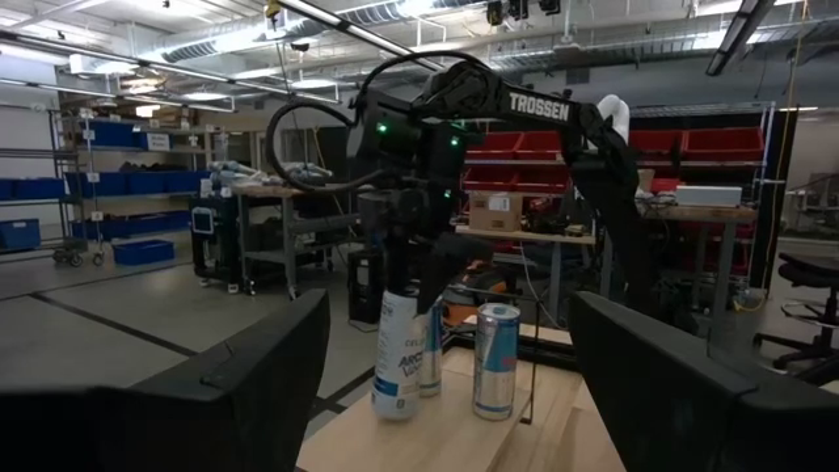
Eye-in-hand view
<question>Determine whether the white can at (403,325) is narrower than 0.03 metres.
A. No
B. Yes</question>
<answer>A</answer>
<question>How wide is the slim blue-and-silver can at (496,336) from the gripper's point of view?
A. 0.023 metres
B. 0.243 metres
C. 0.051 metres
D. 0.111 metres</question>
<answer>C</answer>
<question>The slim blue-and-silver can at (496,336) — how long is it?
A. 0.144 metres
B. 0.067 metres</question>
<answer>A</answer>
